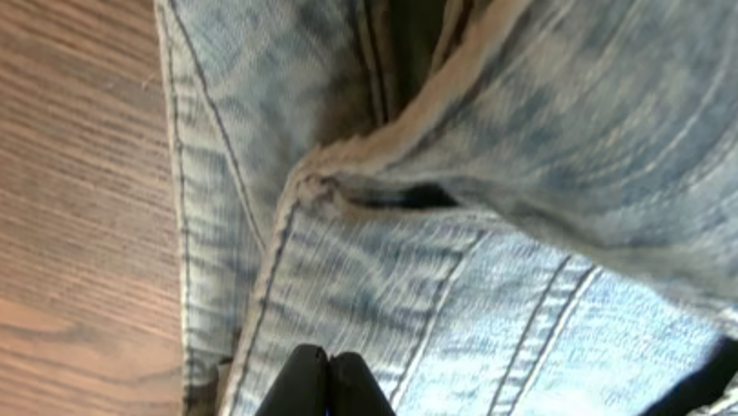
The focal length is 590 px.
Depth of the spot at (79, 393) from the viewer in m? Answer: 0.21
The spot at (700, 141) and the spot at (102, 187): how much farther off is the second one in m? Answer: 0.05
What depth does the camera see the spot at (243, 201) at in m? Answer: 0.15
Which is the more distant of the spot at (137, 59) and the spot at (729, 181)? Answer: spot at (137, 59)
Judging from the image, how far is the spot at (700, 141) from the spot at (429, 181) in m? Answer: 0.05
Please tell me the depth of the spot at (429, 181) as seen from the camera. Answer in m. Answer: 0.13
